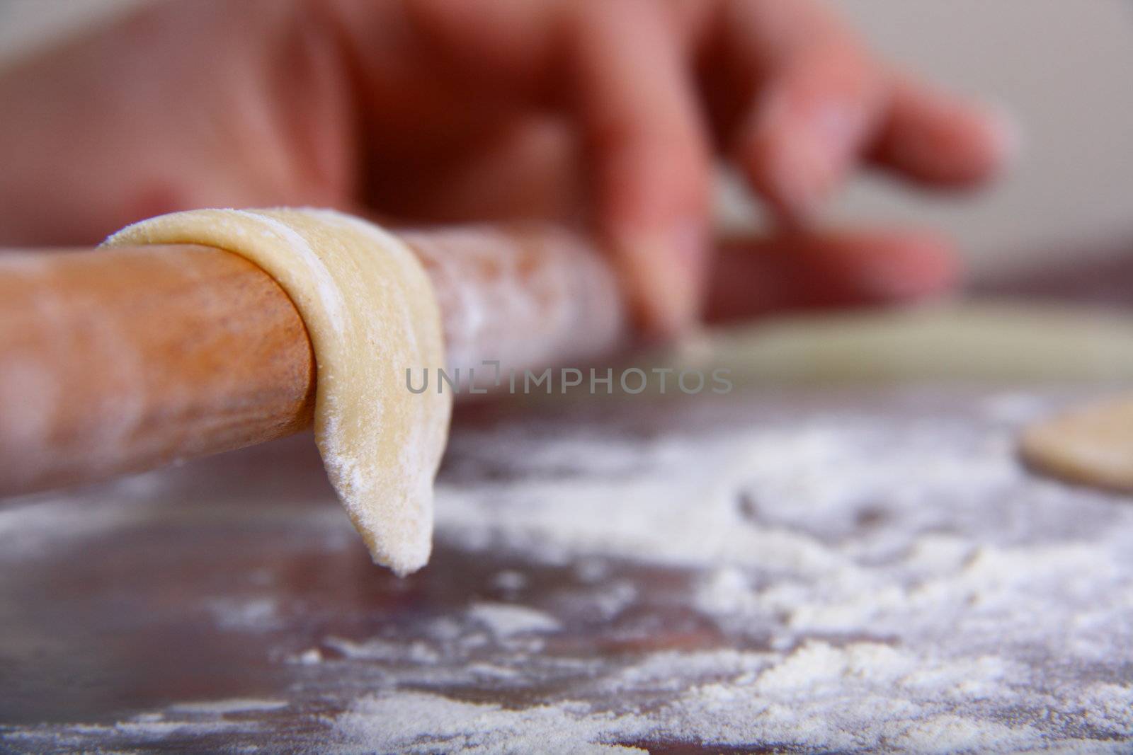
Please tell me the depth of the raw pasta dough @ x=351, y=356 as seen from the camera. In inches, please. 7.1 inches.
